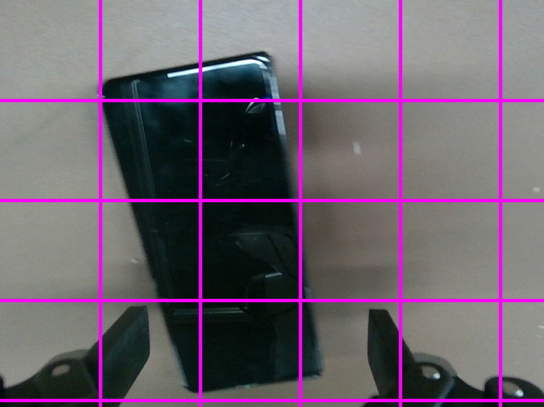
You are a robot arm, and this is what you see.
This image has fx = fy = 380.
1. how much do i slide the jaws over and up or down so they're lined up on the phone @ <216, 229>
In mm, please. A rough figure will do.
18 millimetres to the left, 41 millimetres up
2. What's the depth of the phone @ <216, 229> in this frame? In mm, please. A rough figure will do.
Approximately 155 millimetres
